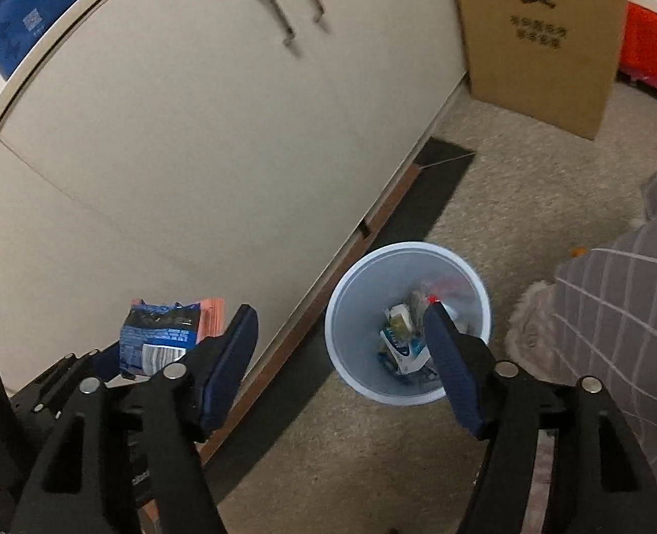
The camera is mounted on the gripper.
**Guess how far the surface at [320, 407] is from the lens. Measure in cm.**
approx. 69.8 cm

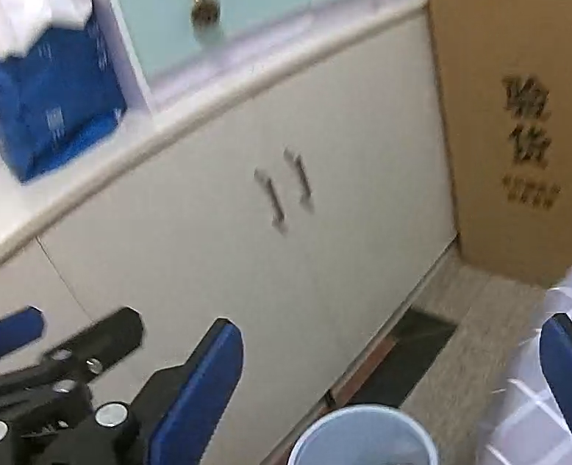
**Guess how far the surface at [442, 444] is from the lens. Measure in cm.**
approx. 87.3 cm

